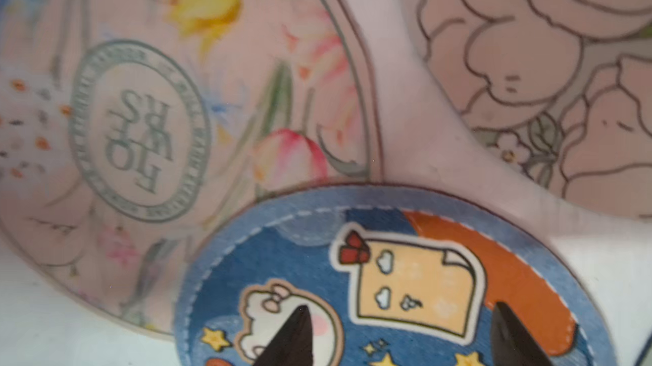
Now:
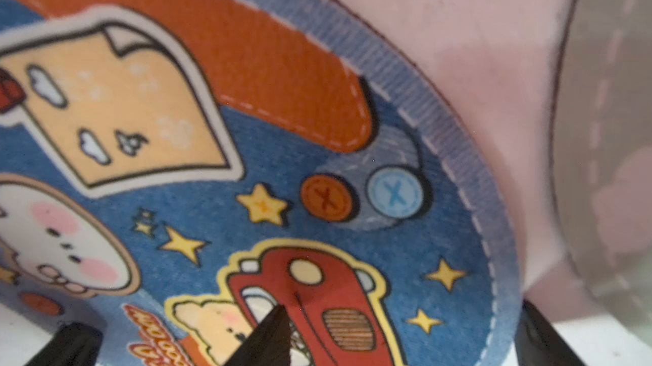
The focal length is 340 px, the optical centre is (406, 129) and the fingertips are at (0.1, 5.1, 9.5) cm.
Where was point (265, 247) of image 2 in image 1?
out of view
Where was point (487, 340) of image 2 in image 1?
out of view
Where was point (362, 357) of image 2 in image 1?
out of view
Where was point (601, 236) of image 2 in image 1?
out of view
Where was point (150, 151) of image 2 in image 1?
[418, 311]
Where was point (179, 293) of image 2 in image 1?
out of view
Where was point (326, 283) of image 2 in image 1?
out of view
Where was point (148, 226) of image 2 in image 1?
[374, 349]
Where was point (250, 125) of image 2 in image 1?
[493, 321]
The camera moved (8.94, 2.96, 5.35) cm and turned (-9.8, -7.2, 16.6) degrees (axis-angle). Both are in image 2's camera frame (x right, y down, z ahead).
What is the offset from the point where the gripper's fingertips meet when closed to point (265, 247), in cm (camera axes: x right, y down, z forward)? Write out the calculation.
In image 1: out of view, so can't triangulate
Estimated depth ≈ 9.6 cm
Right of the camera ≈ -4.0 cm
Down from the camera ≈ 3.1 cm
Offset = (right, down, depth) - fingertips = (-4.0, 3.1, 9.6) - (0.1, 5.1, 9.5) = (-4.1, -2.0, 0.1) cm
Between the fingers? maybe
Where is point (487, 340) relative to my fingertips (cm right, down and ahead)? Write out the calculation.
In image 1: out of view, so can't triangulate
Estimated depth ≈ 10.2 cm
Right of the camera ≈ 2.5 cm
Down from the camera ≈ 5.9 cm
Offset = (right, down, depth) - fingertips = (2.5, 5.9, 10.2) - (0.1, 5.1, 9.5) = (2.4, 0.8, 0.7) cm
Between the fingers? maybe
